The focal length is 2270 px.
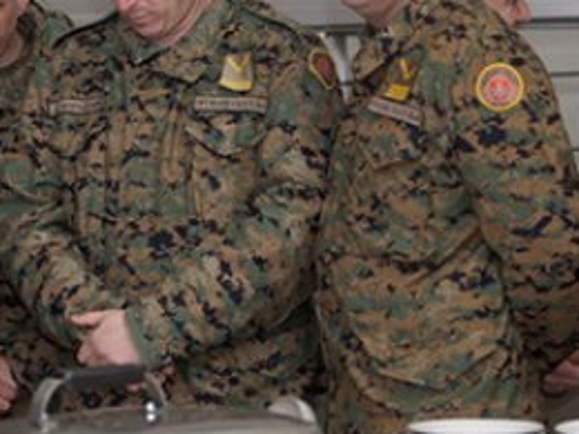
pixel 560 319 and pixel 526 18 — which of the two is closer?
pixel 560 319

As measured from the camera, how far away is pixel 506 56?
382 cm

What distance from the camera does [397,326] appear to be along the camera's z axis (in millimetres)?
3842

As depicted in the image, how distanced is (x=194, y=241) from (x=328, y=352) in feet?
1.01

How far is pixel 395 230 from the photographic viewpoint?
151 inches

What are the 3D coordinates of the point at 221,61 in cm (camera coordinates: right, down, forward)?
(-12, -28, 408)

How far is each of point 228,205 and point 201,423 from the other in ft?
5.23

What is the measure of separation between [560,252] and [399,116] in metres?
0.35

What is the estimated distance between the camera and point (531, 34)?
5595mm

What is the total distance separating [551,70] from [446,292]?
1.85 m

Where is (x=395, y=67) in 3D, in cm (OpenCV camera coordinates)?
(18, -25, 389)

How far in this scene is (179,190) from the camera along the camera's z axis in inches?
160

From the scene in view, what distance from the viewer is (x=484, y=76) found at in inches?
149

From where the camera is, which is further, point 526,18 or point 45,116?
point 526,18

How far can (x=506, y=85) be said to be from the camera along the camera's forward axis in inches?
149

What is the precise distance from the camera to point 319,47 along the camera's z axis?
4.13 meters

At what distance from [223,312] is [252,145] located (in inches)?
12.8

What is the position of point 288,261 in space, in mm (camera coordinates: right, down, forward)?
(-2, 77, 3918)

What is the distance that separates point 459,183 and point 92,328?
2.23 feet

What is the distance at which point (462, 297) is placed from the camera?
3.82m
